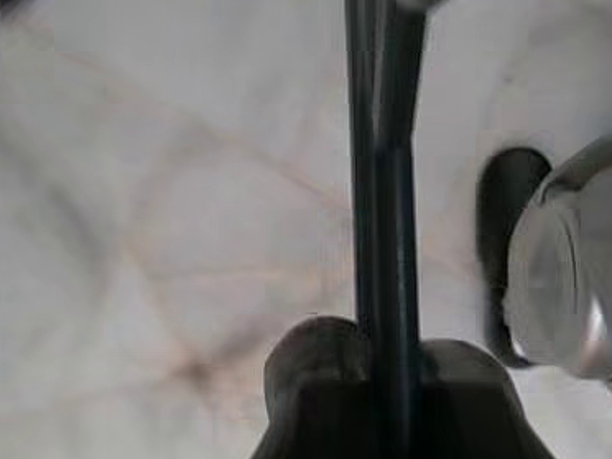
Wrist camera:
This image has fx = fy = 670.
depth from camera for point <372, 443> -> 2.7in
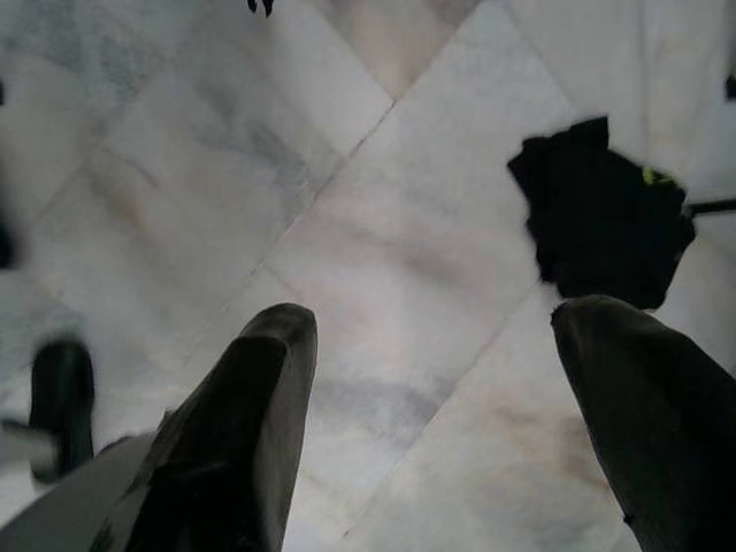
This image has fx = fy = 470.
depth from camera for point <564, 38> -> 27.1in
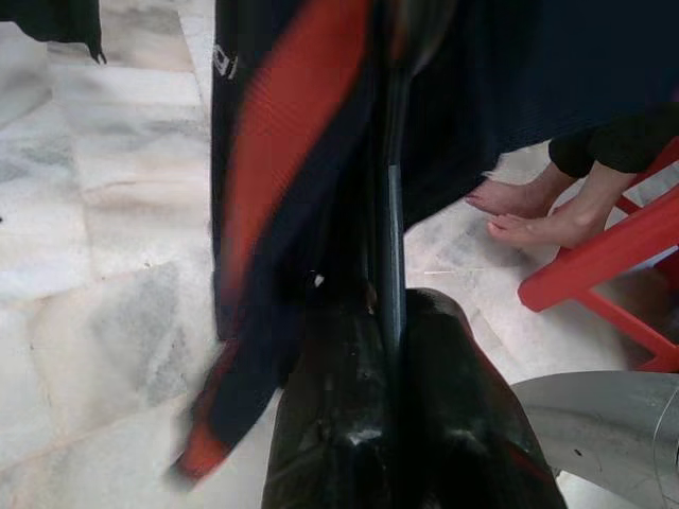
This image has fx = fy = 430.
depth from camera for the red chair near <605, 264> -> 31.6in
